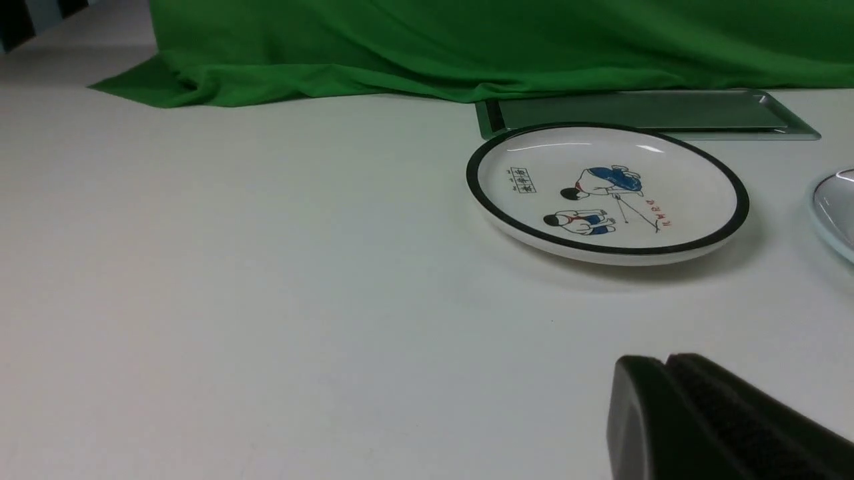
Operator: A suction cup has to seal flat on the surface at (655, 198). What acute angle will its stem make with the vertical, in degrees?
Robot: 2°.
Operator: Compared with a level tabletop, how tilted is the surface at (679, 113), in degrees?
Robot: 1°.
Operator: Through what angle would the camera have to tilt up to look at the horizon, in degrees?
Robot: 34°.
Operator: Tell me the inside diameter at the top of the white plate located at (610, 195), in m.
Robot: 0.178 m.
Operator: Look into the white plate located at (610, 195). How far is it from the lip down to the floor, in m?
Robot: 0.018 m.
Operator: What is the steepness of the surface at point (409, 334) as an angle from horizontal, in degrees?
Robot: 0°.
